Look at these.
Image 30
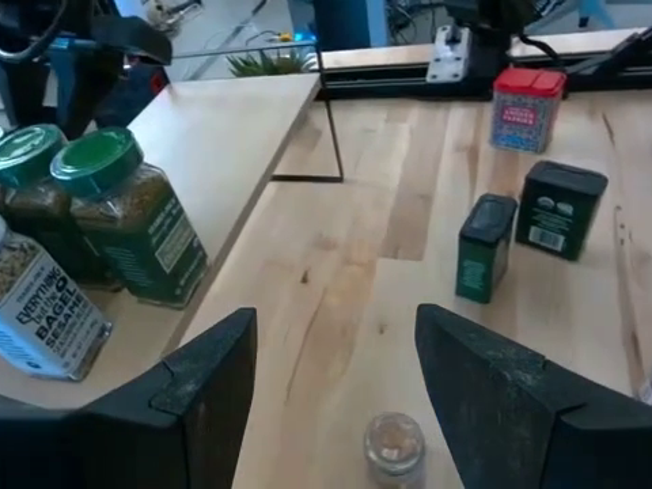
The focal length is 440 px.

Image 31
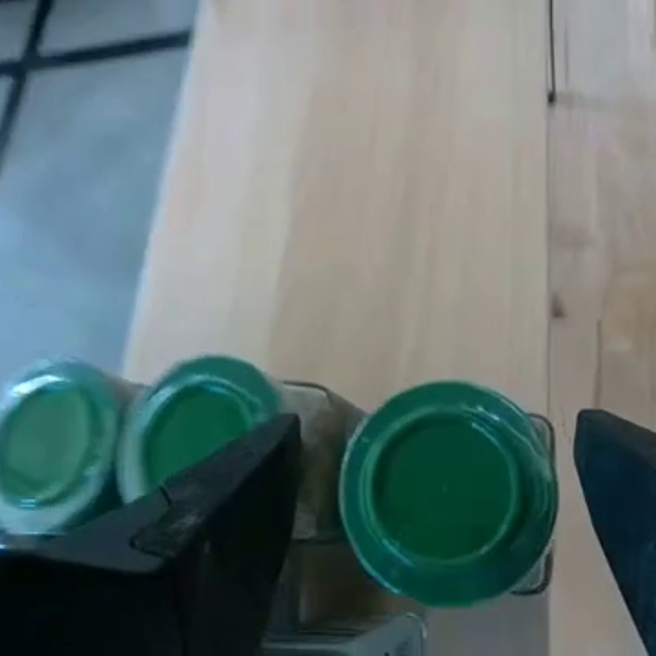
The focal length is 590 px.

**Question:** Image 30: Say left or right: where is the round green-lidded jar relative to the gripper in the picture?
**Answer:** left

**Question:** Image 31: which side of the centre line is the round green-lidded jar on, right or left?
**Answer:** right

